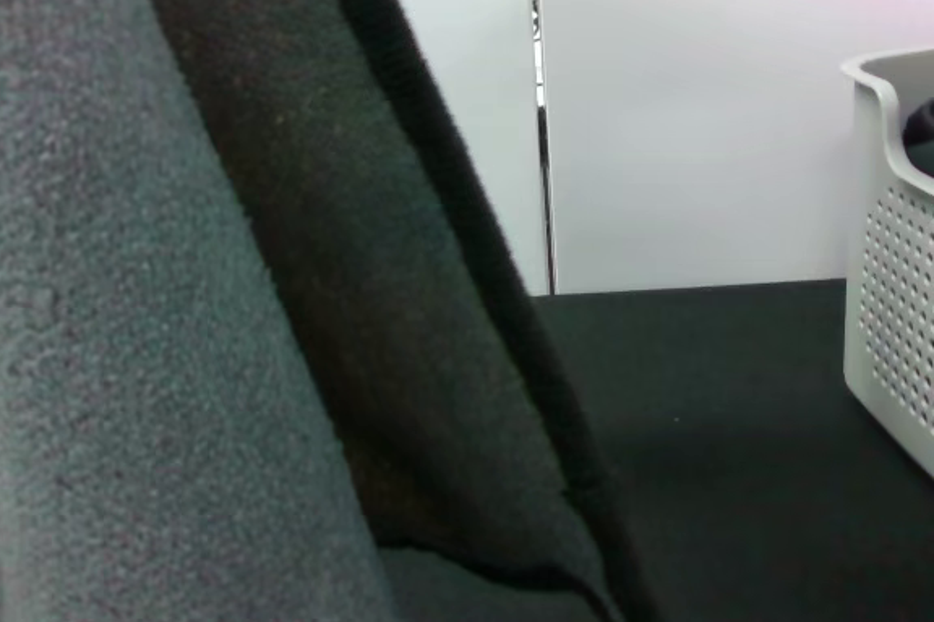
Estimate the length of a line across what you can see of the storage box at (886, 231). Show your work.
True size ≈ 19.9 cm
Edges: (886, 55), (886, 430)
Size in the image = 430 - 55 = 375 px
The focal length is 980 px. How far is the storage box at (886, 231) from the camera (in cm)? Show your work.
Depth = focal length × true size / size in the image = 980 × 19.9 / 375 = 52.0 cm
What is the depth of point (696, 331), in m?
0.654
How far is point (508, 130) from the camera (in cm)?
68.3
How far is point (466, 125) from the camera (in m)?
0.683
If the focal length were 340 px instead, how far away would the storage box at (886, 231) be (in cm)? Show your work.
Depth = focal length × true size / size in the image = 340 × 19.9 / 375 = 18.0 cm
